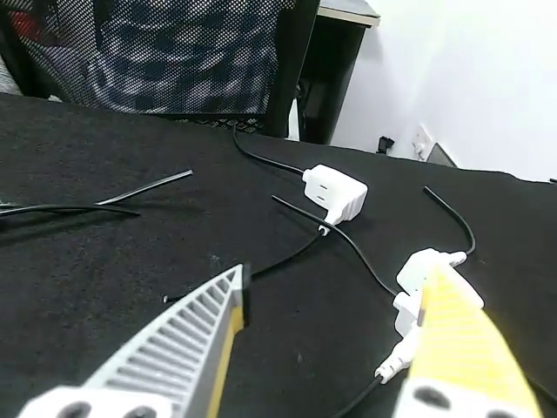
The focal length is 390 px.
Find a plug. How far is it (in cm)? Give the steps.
Pixel: (332, 189)
Opposite edges: (305, 183), (360, 209)
Span in the image = √((360 − 305)² + (209 − 183)²) = 61 px
Real span ≈ 5.1 cm
Distance from the camera = focal length × real span / span in the image = 390 × 5.1 / 61 = 32.6 cm
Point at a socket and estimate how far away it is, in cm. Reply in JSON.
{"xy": [422, 141], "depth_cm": 150.5}
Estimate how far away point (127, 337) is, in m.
0.208
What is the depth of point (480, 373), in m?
0.083
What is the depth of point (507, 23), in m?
1.097
